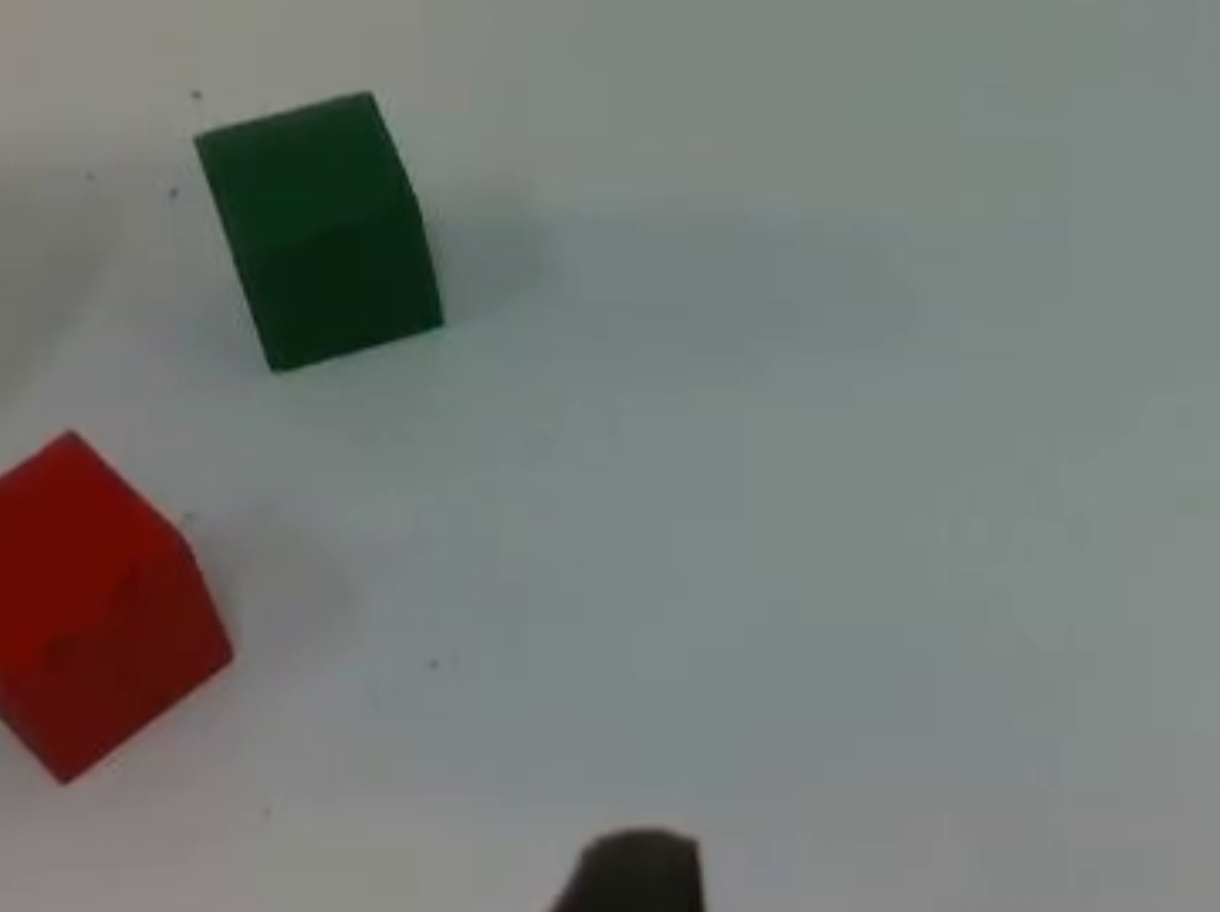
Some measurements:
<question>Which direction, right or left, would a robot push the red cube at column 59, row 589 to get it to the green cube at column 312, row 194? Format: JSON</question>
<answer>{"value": "right"}</answer>
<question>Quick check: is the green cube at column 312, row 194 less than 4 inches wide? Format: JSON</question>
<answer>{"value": true}</answer>
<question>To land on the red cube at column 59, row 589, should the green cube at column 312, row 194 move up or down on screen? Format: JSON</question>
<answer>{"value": "down"}</answer>
